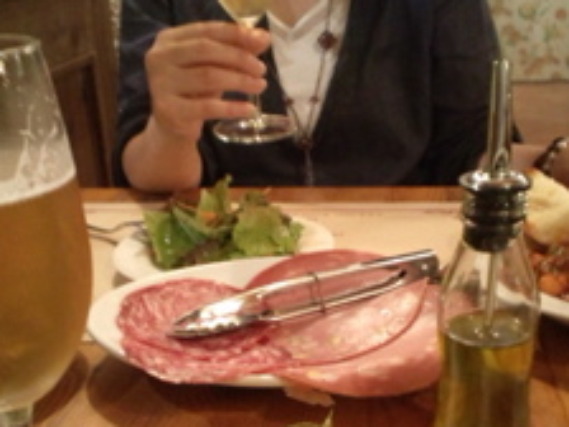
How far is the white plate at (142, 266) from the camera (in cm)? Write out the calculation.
Edges: (112, 263), (328, 228)
Physical size ≈ 17.9 cm
Apparent size = sqrt((328 - 112)^2 + (263 - 228)^2) = 219 px
Focal length ≈ 820 px
Distance = focal length * physical size / apparent size = 820 * 17.9 / 219 = 67.0 cm
